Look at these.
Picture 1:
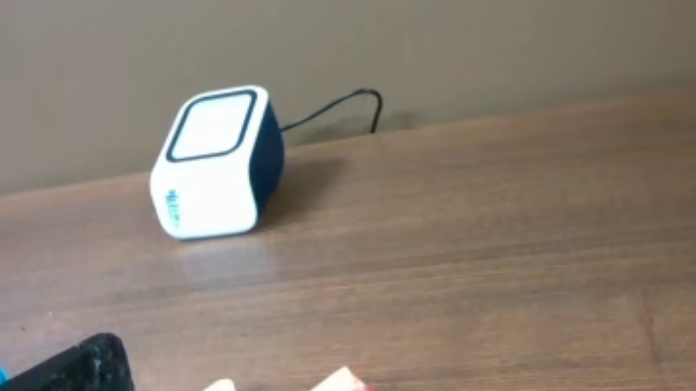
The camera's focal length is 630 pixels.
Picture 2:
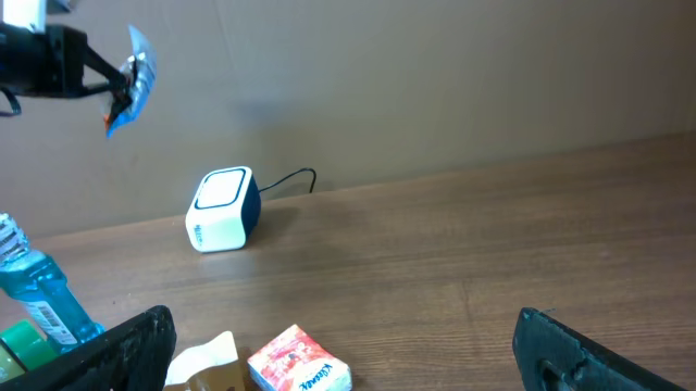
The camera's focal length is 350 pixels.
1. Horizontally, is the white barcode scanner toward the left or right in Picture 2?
left
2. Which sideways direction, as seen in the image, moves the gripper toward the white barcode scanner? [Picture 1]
left
